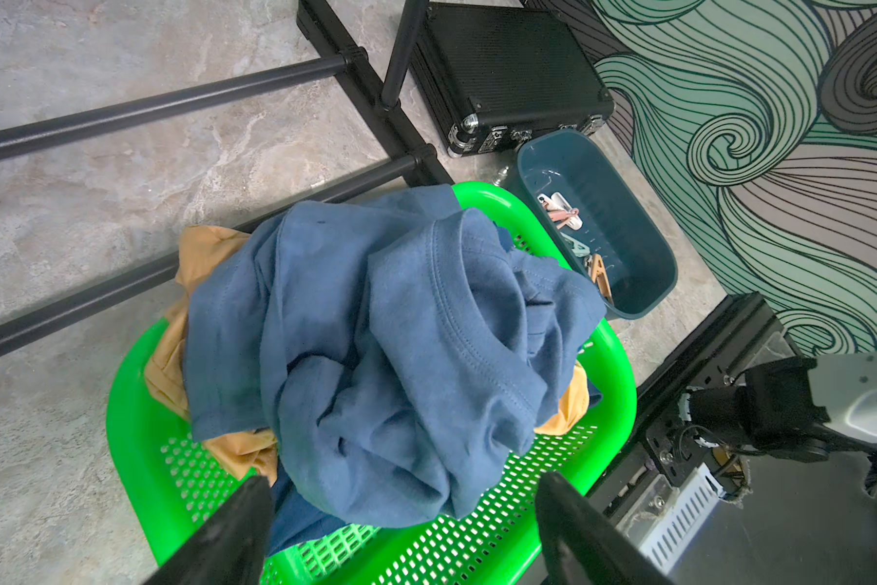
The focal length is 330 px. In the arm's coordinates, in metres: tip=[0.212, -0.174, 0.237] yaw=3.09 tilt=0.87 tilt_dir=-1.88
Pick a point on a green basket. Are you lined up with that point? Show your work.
Green basket: pixel (482, 547)
Going straight down, the gripper lands at: (349, 457)
Offset right in the image ≈ 0.111 m
Offset up in the image ≈ -0.063 m
Image right, in the arm's axes = (cos(yaw), sin(yaw)) = (cos(3.09), sin(3.09)) = (-0.999, 0.052)
Image up, in the arm's axes = (-sin(yaw), cos(yaw)) = (-0.052, -0.999)
Move = offset right × image right + offset up × image up = 0.111 × (-0.999, 0.052) + (-0.063) × (-0.052, -0.999) = (-0.108, 0.069) m
New position = tip + move = (0.212, -0.174) + (-0.108, 0.069) = (0.104, -0.105) m
Distance to move = √((-0.108)² + 0.069²) = 0.128 m
Lined up (within 0.02 m)? 0.128 ≥ 0.02, so no
